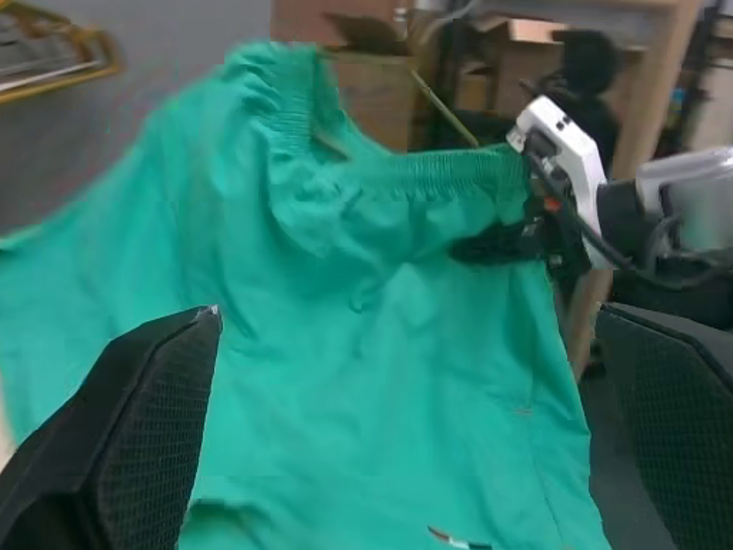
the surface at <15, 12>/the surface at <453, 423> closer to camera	the surface at <453, 423>
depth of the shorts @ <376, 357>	39 cm
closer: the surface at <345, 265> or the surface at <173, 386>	the surface at <173, 386>
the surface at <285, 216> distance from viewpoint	39 cm
